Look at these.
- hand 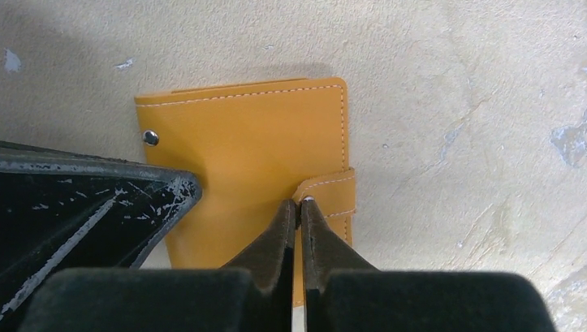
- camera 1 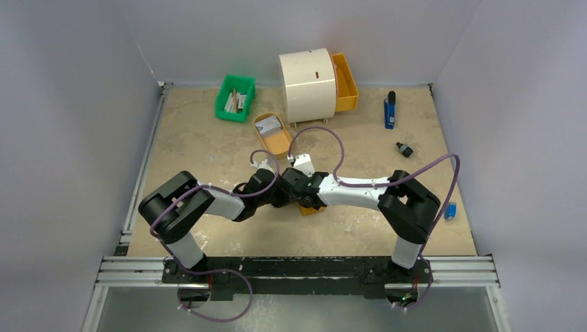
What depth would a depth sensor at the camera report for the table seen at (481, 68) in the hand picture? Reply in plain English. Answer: Maybe 17.0 cm.
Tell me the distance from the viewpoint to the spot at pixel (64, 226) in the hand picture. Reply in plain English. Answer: Depth: 9.8 cm.
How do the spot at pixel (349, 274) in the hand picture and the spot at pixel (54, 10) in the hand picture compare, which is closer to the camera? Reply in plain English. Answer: the spot at pixel (349, 274) in the hand picture
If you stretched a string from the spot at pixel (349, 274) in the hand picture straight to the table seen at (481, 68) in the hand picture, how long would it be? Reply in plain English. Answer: Approximately 17.1 cm.
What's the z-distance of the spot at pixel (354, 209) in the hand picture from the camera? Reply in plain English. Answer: 16.8 cm from the camera.
